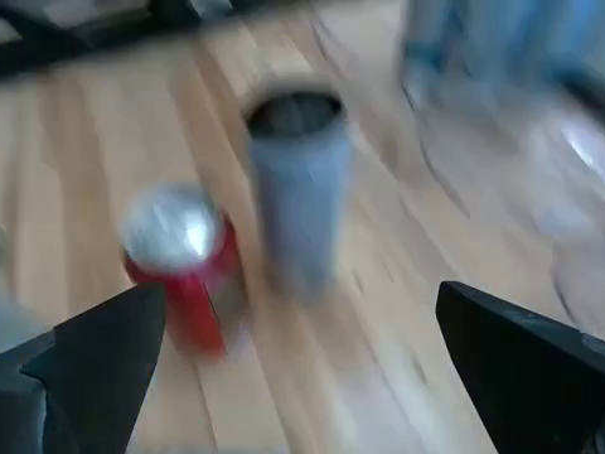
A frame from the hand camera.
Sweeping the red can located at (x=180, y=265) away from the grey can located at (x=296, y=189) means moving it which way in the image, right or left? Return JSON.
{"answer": "left"}

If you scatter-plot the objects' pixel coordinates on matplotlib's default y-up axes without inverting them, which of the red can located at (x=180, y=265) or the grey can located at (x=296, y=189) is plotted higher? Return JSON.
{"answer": "the red can"}

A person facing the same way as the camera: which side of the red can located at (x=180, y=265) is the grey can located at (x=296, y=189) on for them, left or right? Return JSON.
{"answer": "right"}

